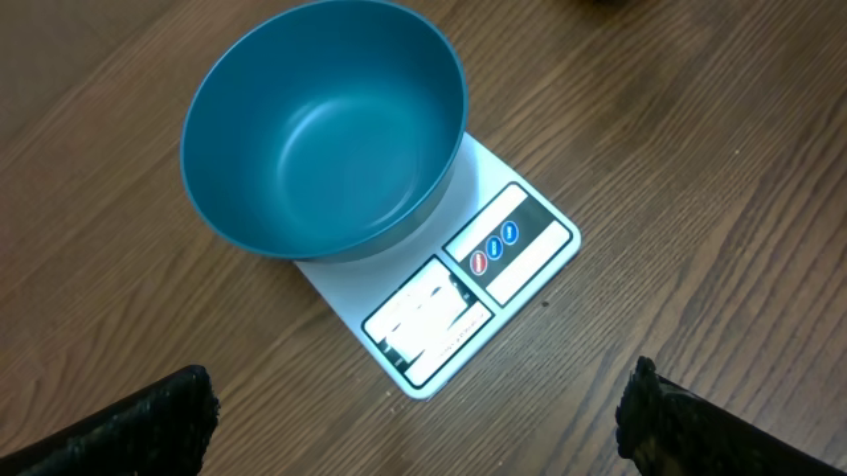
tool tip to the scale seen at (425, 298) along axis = 162 millimeters
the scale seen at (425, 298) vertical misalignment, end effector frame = down: 84 millimeters
